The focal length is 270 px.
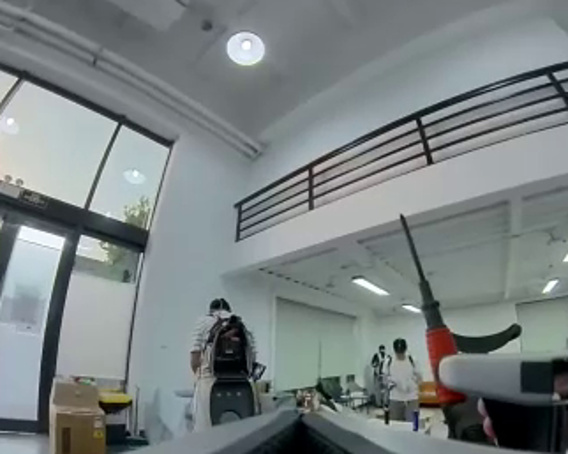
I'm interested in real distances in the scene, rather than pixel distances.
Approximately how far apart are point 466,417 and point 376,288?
11.050 feet

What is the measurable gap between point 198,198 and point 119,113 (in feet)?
6.043

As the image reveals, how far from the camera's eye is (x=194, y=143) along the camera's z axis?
4.426m

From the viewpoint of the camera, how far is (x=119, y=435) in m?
2.222

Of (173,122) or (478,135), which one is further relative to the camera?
(173,122)

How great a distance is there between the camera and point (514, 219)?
2.340m

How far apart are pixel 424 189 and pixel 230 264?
284.8 cm

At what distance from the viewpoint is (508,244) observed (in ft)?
9.571

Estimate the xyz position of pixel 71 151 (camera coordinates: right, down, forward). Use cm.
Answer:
(-284.6, -114.6, 318.1)

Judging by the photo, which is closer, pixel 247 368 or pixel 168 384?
pixel 247 368

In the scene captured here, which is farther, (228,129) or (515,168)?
(228,129)

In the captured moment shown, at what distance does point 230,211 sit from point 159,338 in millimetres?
2322

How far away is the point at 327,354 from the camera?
5506mm

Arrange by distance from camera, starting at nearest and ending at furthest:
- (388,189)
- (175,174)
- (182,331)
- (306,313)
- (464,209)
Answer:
(464,209) → (388,189) → (182,331) → (175,174) → (306,313)

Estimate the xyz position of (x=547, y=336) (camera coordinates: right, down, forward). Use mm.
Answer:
(5629, 2016, 3863)

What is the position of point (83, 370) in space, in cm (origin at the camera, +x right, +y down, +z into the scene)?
(-243.1, 156.4, 247.8)

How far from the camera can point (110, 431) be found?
2177 mm

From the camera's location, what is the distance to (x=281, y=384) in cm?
427.2

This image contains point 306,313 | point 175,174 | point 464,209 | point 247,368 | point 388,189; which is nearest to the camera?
point 247,368

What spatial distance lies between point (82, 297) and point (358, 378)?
6251 millimetres

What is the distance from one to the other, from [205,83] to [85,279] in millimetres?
3672

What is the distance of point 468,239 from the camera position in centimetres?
302.6

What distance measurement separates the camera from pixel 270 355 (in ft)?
13.772
